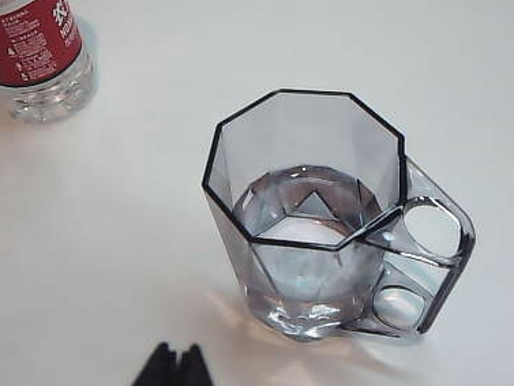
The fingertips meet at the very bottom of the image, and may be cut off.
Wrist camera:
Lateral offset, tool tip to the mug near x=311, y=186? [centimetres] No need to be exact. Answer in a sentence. Taken left-right from the claw, the mug near x=311, y=186 is located 4cm to the right.
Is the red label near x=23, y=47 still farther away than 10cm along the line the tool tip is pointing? yes
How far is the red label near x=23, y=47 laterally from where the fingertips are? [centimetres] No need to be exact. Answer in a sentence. To line the gripper up with the red label near x=23, y=47, it needs to move 12cm to the left.
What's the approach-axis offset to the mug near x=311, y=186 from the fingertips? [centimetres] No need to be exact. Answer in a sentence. Looking down the gripper's axis, the fingertips are behind the mug near x=311, y=186 by 18cm.
